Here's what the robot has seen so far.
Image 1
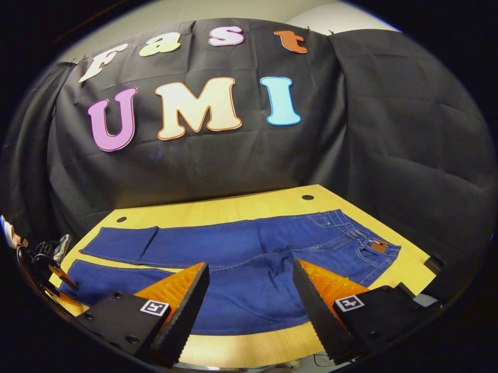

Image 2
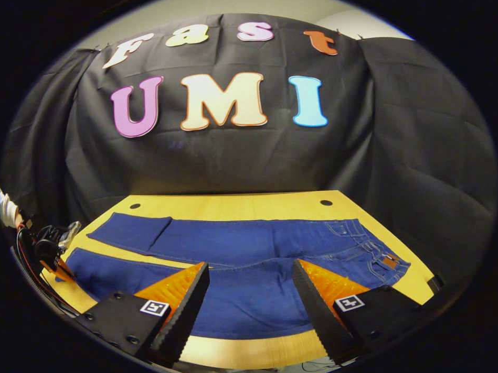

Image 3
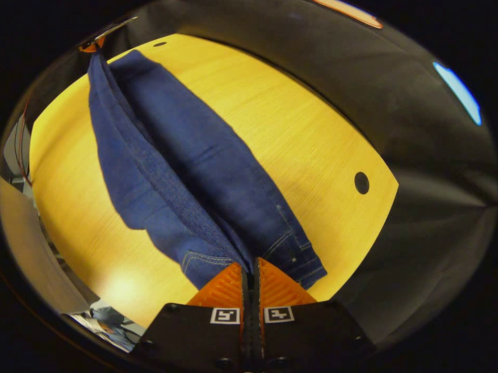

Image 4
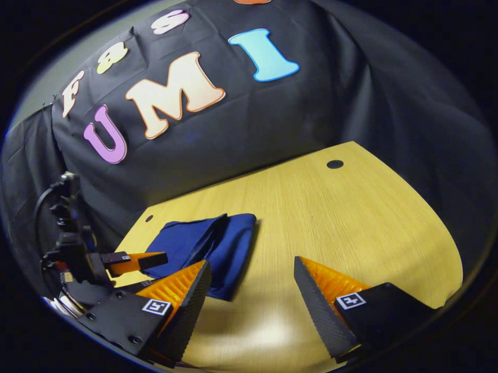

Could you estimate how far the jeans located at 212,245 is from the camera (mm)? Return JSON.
{"result_mm": 334}
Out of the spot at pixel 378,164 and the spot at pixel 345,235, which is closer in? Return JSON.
{"result": "spot at pixel 345,235"}
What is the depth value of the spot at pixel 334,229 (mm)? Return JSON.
{"result_mm": 307}
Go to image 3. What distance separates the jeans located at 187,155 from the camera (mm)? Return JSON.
{"result_mm": 244}
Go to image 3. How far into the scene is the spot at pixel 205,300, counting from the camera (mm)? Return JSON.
{"result_mm": 76}
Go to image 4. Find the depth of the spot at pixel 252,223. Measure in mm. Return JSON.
{"result_mm": 383}
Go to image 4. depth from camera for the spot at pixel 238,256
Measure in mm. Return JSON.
{"result_mm": 320}
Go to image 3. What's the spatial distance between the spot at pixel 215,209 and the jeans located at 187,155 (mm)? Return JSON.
{"result_mm": 104}
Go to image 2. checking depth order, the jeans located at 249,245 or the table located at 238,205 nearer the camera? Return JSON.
{"result": "jeans"}
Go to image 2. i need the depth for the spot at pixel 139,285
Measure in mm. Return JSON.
{"result_mm": 229}
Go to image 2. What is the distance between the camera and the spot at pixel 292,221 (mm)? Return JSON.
{"result_mm": 494}
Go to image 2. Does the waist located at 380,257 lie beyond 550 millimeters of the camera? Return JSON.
{"result": false}
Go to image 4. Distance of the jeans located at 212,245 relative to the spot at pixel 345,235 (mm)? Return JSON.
{"result_mm": 276}
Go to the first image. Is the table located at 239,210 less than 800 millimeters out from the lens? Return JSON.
{"result": true}
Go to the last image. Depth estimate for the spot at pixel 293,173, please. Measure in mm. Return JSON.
{"result_mm": 546}
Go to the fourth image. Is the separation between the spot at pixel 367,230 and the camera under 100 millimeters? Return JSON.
{"result": false}
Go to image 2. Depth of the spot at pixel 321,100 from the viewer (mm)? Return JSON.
{"result_mm": 602}
